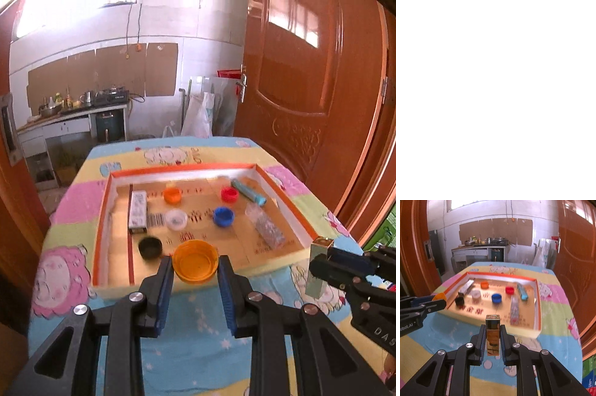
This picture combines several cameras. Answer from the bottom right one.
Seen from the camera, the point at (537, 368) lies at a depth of 5.8 centimetres.
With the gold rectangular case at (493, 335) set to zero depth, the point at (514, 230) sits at 153.7 centimetres.
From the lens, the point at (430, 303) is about 11.7 centimetres away.
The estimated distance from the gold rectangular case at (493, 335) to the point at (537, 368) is 6.6 centimetres.
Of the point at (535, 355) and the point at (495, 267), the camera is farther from the point at (495, 267).
